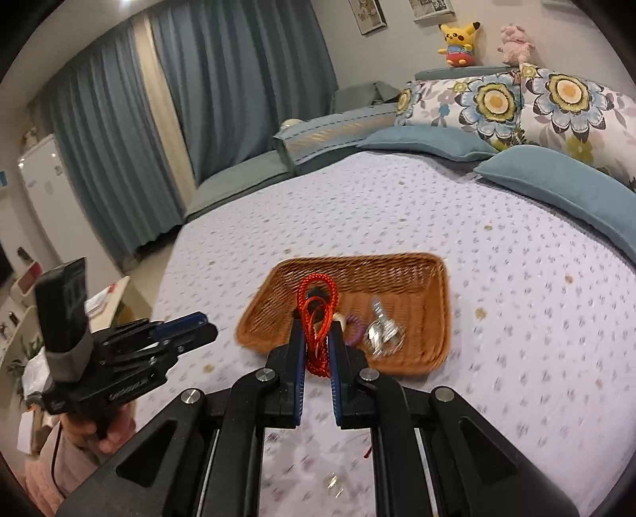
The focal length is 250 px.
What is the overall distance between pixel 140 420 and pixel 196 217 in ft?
3.934

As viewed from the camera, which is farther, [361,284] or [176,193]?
[176,193]

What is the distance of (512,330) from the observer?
10.01 inches

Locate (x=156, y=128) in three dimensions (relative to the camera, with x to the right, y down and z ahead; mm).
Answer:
(-1426, -1211, 1567)

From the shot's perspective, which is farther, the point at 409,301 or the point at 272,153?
the point at 272,153

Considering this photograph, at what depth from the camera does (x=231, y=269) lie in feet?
1.904

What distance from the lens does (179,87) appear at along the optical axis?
146.8 cm

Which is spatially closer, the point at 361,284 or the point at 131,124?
the point at 361,284

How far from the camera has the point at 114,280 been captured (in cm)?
165.7

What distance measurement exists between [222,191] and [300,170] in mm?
568

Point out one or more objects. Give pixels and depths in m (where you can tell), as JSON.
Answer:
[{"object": "red cord necklace", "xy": [315, 314]}, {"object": "basket", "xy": [437, 350], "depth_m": 0.227}]

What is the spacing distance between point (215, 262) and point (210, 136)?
1863mm

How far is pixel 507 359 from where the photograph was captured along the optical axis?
0.227m

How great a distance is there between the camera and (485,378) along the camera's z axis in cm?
22.3

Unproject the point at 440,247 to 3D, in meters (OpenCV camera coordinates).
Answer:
(0.250, -0.034, 0.452)

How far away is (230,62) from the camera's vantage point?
5.172 feet

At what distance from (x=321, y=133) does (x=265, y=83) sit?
1.367 m

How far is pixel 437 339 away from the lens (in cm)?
24.8
